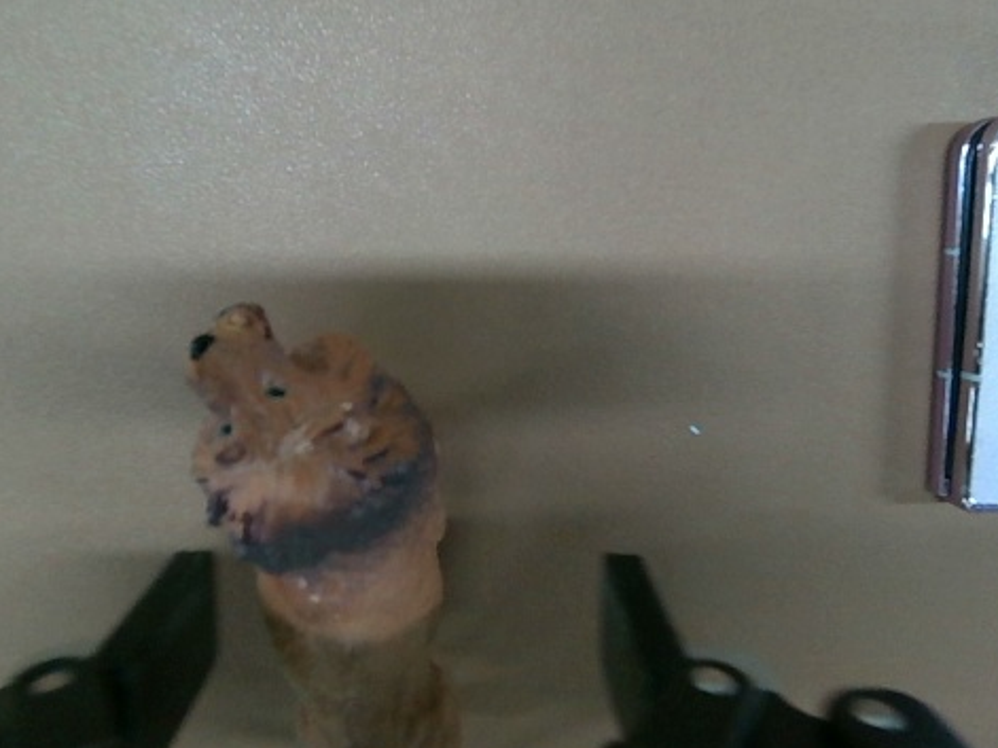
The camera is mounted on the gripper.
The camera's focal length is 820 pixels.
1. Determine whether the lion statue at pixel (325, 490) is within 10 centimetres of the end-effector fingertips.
yes
